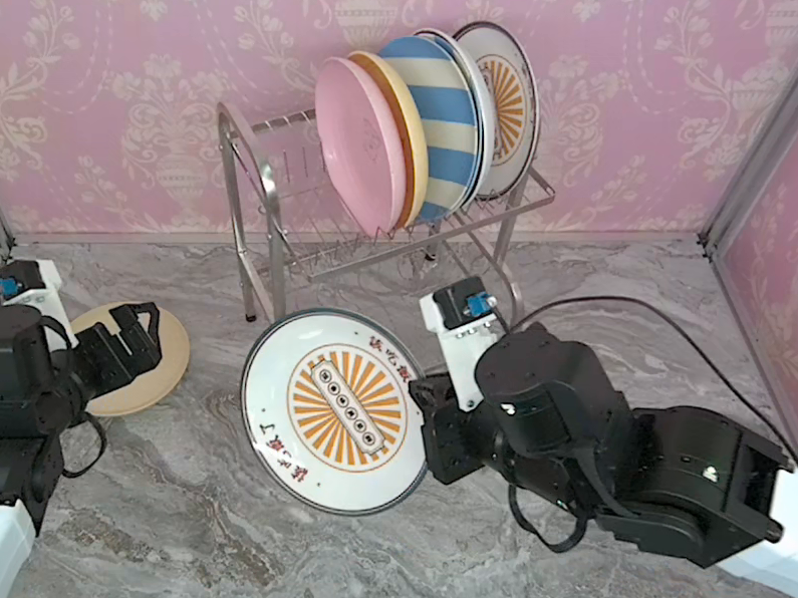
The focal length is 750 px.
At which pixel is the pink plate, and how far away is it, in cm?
(350, 132), 87.5 cm
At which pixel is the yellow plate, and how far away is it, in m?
(415, 137), 0.733 m
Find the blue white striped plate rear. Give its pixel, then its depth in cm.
(445, 101), 79.3 cm
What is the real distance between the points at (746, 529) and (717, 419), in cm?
6.7
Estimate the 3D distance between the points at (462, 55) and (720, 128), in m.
0.57
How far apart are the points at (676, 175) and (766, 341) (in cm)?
29.2
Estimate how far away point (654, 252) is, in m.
1.22
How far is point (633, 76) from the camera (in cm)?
103.6
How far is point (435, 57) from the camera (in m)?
0.78
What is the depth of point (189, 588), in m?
0.88
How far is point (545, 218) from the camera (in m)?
1.25
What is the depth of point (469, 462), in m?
0.57
